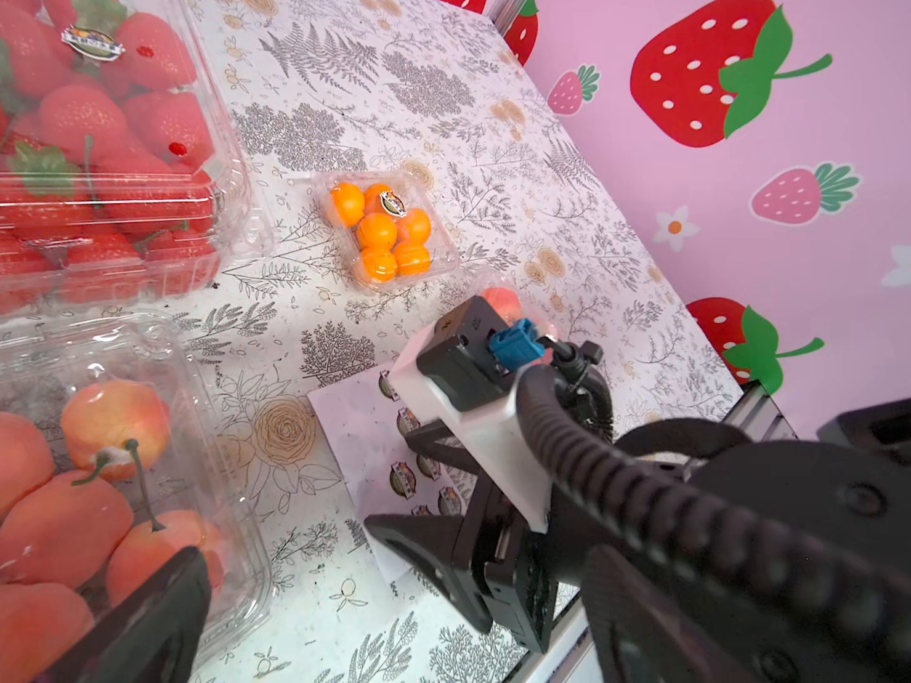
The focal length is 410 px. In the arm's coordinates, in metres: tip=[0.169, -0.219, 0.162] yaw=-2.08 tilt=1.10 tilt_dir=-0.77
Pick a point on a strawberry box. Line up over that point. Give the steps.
Strawberry box: at (48, 168)
Where the gripper would land: (263, 587)
Gap right in the picture ≈ -0.137 m
Gap up in the picture ≈ 0.150 m
Picture right, in the arm's axes = (cos(yaw), sin(yaw)) = (cos(-2.08), sin(-2.08)) = (-0.487, -0.873)
Picture up, in the arm's axes = (-sin(yaw), cos(yaw)) = (0.873, -0.487)
Move = gap right * picture right + gap up * picture up = -0.137 * (-0.487, -0.873) + 0.150 * (0.873, -0.487) = (0.198, 0.047) m
Target = tip + move = (0.169, -0.219) + (0.198, 0.047) = (0.367, -0.172) m
Length of the move = sqrt(0.198^2 + 0.047^2) = 0.204 m
Already lined up (within 0.02 m)? 0.204 >= 0.02, so no
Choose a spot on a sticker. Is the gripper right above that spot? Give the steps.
Sticker: at (89, 42)
Where the gripper would land: (263, 587)
Gap right in the picture ≈ -0.145 m
Gap up in the picture ≈ 0.226 m
Picture right, in the arm's axes = (cos(yaw), sin(yaw)) = (cos(-2.08), sin(-2.08)) = (-0.487, -0.873)
Picture up, in the arm's axes = (-sin(yaw), cos(yaw)) = (0.873, -0.487)
Move = gap right * picture right + gap up * picture up = -0.145 * (-0.487, -0.873) + 0.226 * (0.873, -0.487) = (0.268, 0.017) m
Target = tip + move = (0.169, -0.219) + (0.268, 0.017) = (0.437, -0.202) m
Length of the move = sqrt(0.268^2 + 0.017^2) = 0.269 m
Lined up (within 0.02 m)? 0.269 >= 0.02, so no
